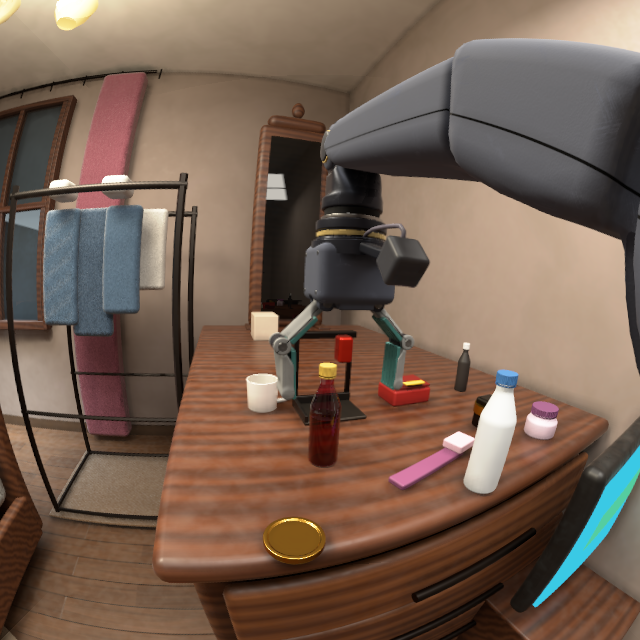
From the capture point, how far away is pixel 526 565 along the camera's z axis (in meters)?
0.58

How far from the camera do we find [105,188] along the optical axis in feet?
3.24

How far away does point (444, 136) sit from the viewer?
3.37 inches

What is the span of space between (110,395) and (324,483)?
6.973ft

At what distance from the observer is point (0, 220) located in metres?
1.43

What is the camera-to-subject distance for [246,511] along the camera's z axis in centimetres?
36.9

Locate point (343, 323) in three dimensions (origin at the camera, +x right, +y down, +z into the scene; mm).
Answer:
(188, 28, 2496)

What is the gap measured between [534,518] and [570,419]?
0.29 m

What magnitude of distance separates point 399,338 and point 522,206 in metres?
0.99

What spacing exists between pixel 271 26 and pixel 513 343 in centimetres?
229.4

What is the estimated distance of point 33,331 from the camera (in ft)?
5.73

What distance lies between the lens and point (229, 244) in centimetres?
218.7

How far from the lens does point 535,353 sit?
0.88m

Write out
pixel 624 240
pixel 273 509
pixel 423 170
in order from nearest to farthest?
pixel 624 240, pixel 423 170, pixel 273 509

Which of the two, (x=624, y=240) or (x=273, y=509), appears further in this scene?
(x=273, y=509)

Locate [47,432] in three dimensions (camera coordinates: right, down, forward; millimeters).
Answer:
(-2284, 943, 1790)

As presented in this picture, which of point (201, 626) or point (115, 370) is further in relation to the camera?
point (115, 370)

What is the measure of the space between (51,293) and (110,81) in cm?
174.9

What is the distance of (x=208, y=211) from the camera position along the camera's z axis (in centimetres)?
210.0

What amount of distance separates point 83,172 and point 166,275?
3.385ft

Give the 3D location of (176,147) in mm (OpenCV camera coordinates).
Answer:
(-1082, -1301, 1935)

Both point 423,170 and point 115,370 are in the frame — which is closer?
point 423,170

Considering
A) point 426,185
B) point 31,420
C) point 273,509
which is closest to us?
point 273,509
